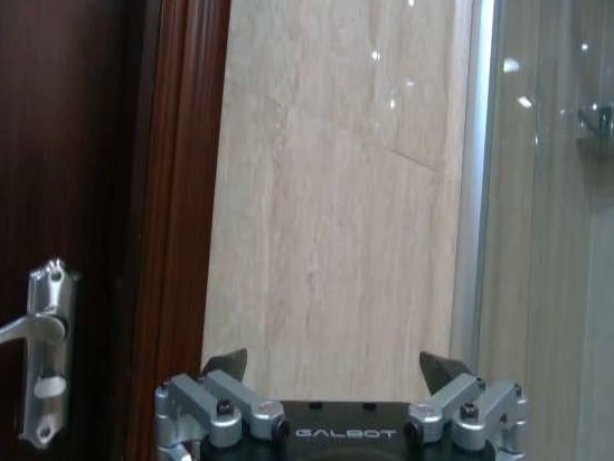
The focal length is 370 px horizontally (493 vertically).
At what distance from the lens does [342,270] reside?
499 mm

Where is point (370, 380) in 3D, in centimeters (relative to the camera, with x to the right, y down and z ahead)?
(9.5, 16.8, 53.7)

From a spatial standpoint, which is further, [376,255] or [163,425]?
[376,255]

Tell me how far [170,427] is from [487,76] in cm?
70.9

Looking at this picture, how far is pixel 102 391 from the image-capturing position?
0.371 m

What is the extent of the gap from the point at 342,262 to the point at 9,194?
369 mm

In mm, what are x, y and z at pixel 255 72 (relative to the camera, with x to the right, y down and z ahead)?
(-58, -134, 417)

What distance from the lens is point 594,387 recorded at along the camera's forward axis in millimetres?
1128

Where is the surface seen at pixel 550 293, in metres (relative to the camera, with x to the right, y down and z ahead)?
(0.676, 0.131, 0.986)

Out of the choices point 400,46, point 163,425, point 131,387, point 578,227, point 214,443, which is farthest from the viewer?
point 578,227

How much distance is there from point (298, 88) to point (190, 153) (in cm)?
15.8

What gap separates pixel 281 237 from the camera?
43.9 centimetres

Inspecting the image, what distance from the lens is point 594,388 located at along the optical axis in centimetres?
112.8

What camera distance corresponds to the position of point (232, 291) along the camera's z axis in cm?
40.2

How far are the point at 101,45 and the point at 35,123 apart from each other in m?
0.090

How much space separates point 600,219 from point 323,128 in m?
1.178

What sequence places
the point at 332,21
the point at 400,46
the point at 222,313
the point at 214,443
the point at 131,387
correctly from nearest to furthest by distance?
1. the point at 214,443
2. the point at 131,387
3. the point at 222,313
4. the point at 332,21
5. the point at 400,46

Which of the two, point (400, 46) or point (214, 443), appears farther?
point (400, 46)

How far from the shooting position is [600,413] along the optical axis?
110.9 centimetres

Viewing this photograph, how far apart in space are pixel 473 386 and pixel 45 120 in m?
0.421

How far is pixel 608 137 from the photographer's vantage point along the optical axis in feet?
3.594

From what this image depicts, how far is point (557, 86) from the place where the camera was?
98.1 centimetres

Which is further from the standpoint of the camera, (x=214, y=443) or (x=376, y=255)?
(x=376, y=255)
